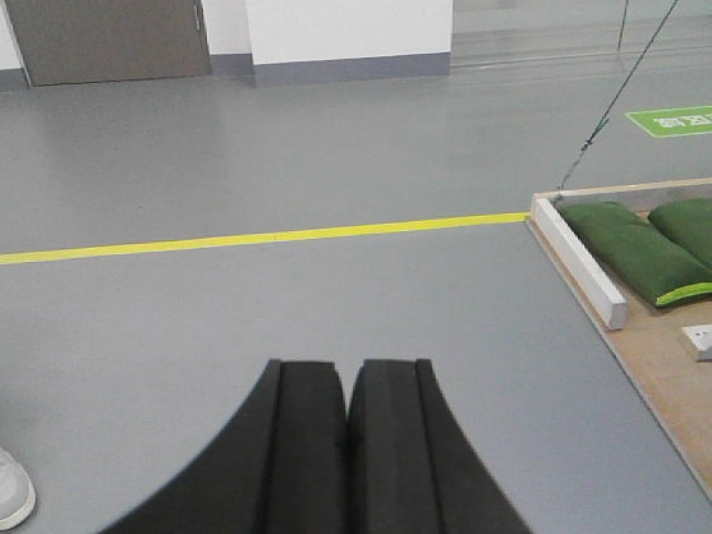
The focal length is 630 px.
[request] Please compare the white wooden rail @ [577, 265] and the spot at [301, 234] and say which is nearer to the camera.
[reply] white wooden rail @ [577, 265]
[request] I'd like the distance from the camera to the spot at [527, 61]. (Unit: meters) A rough figure will do.
[reply] 3.1
[request] What's the range from the camera to the spot at [3, 472] in meters? A rough figure will do.
[reply] 1.1
[request] Between the spot at [588, 455] and the spot at [482, 279], which is nearer the lens?
[reply] spot at [588, 455]
